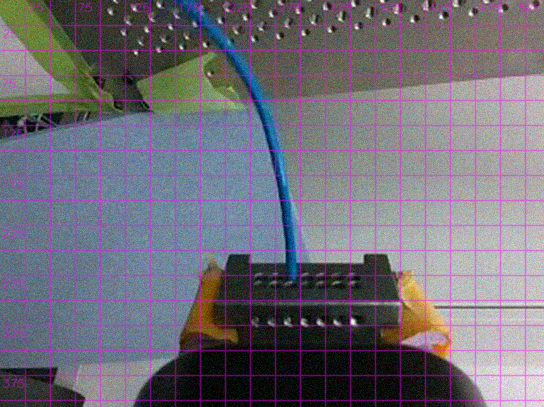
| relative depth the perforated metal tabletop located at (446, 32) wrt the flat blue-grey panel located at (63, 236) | -10.3 inches |
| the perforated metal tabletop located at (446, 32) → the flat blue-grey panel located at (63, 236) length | 19.3 inches |
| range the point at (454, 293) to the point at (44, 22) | 25.2 inches |
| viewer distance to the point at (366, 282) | 4.6 inches |
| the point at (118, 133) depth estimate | 20.2 inches |
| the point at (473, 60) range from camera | 15.5 inches |
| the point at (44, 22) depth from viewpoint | 16.3 inches |
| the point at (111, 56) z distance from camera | 17.3 inches |
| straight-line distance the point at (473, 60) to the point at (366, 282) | 13.1 inches |
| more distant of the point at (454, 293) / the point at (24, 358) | the point at (24, 358) |
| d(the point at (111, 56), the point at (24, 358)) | 28.0 inches |
